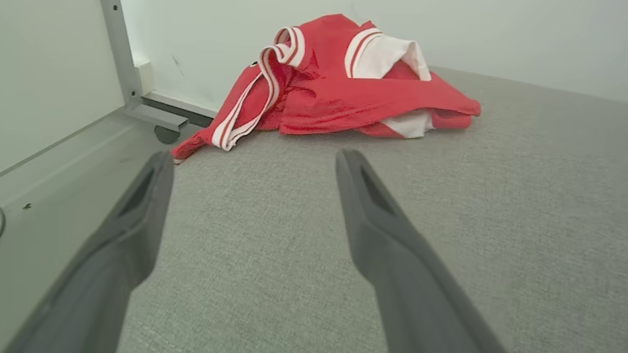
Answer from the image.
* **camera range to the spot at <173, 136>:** 91.9 cm
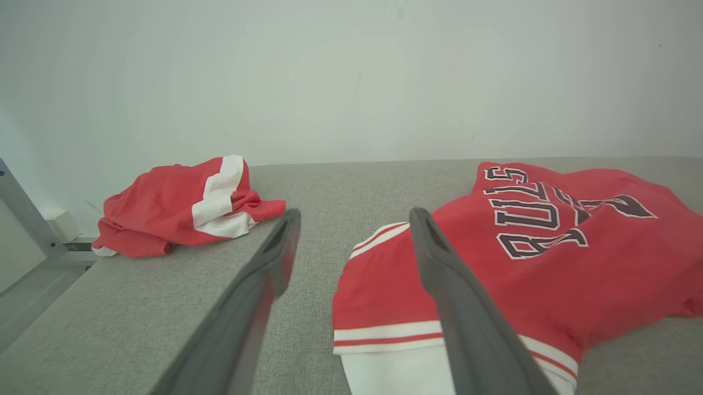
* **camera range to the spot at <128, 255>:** 28.4 cm
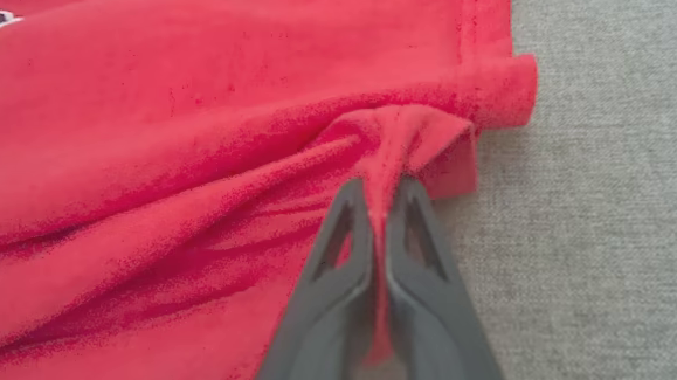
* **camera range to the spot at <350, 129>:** 13.1 cm
